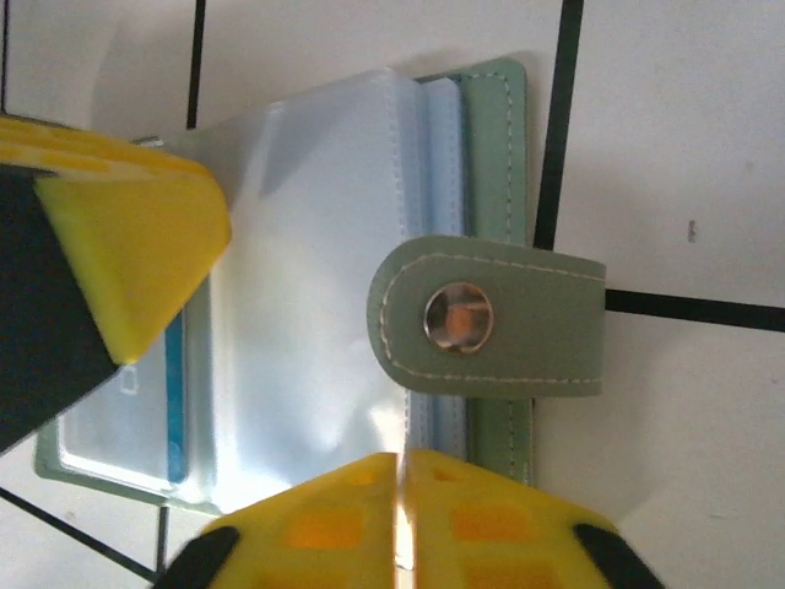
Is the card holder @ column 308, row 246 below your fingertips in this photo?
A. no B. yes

A

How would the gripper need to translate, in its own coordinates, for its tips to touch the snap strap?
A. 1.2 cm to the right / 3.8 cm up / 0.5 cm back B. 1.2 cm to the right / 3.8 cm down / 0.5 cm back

A

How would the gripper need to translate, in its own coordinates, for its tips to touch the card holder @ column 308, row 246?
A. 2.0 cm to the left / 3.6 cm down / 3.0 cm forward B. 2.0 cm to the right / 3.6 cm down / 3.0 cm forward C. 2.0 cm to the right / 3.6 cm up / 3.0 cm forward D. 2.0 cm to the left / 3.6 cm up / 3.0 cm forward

D

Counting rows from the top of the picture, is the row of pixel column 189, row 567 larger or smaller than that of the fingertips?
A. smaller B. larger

B

